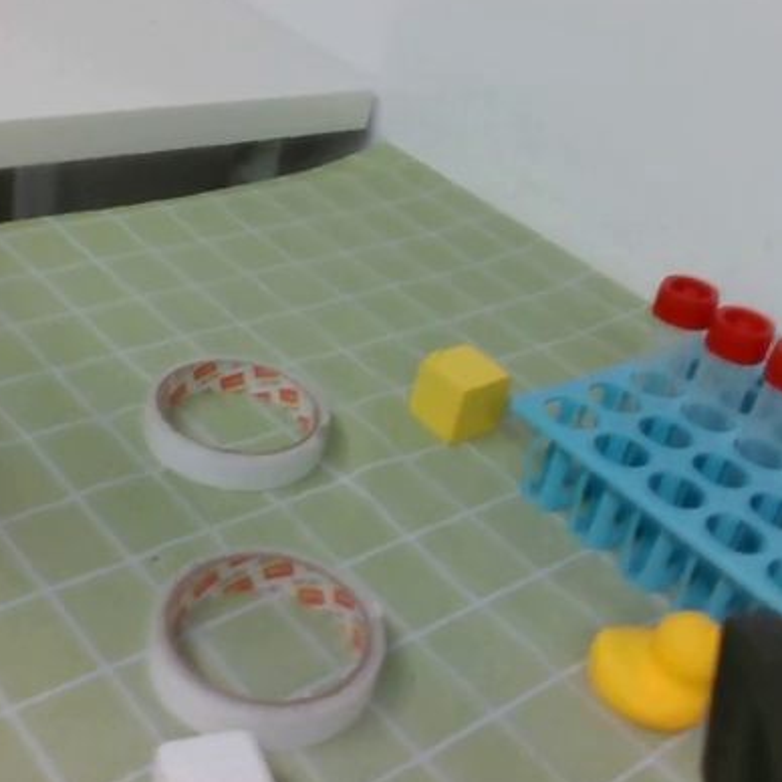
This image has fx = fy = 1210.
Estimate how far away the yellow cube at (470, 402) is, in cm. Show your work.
Real size ~ 5.4 cm
Edge pixels: (423, 362), (496, 425)
Apparent size = sqrt((496 - 423)**2 + (425 - 362)**2) = 96 px
Distance = focal length * real size / apparent size = 1210 * 5.4 / 96 = 68.1 cm
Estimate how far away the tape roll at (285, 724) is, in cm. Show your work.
Real size ~ 9.2 cm
Edge pixels: (153, 619), (376, 676)
Apparent size = sqrt((376 - 153)**2 + (676 - 619)**2) = 230 px
Distance = focal length * real size / apparent size = 1210 * 9.2 / 230 = 48.4 cm
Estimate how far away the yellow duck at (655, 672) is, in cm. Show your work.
Real size ~ 3.9 cm
Edge pixels: (655, 629), (655, 728)
Apparent size = 728 - 629 = 99 px
Distance = focal length * real size / apparent size = 1210 * 3.9 / 99 = 47.7 cm
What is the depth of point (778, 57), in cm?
69.9
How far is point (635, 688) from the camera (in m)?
0.499
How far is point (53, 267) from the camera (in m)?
0.757
